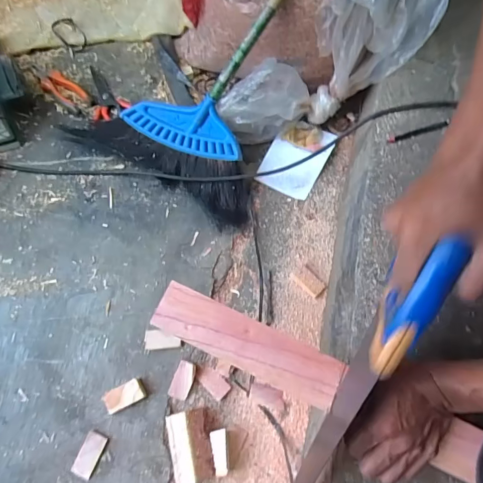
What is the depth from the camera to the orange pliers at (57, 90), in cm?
73.9
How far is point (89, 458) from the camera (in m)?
0.540
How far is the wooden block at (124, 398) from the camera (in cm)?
56.4
